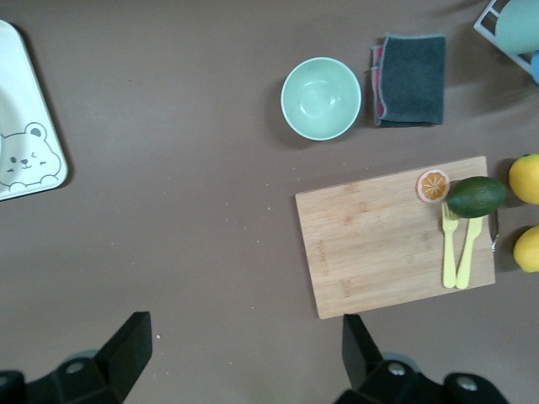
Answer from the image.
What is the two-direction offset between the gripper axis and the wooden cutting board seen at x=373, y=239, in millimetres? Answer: right by 192 / down by 50
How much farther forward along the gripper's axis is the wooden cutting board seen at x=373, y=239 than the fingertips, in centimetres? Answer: 39.9
